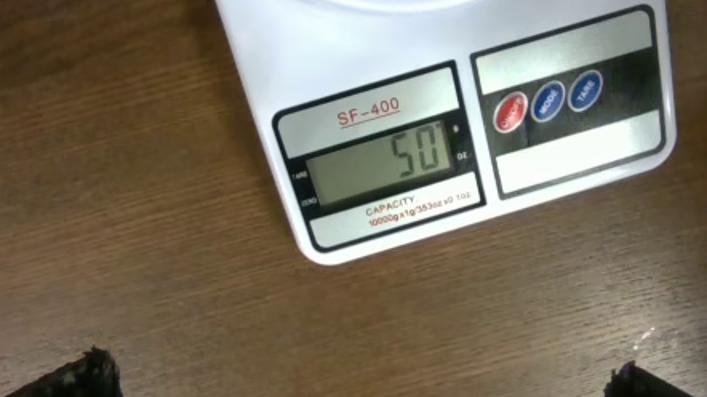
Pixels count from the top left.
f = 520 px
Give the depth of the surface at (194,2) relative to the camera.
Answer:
Judging by eye, the surface at (194,2) is 200mm from the camera.
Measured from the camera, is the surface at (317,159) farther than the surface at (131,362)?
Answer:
No.
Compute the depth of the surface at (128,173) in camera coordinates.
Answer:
Relative to the camera, the surface at (128,173) sits at a depth of 209mm.
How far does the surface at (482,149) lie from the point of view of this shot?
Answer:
The distance between the lens and the surface at (482,149) is 193mm.
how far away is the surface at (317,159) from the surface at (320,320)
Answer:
The estimated distance from the surface at (317,159) to the surface at (320,320) is 73mm.
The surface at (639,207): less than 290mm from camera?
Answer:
Yes.
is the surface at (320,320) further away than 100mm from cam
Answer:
Yes.
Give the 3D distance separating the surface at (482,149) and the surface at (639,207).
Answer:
Between the surface at (482,149) and the surface at (639,207), the distance is 80mm.
